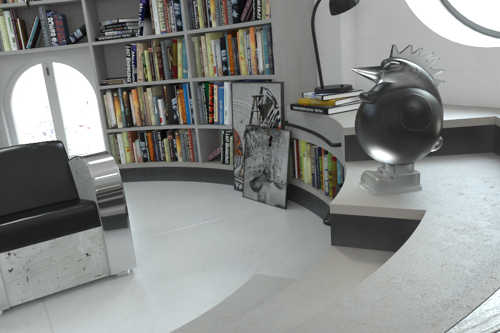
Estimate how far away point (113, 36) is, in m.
4.427
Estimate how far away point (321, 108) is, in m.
3.079
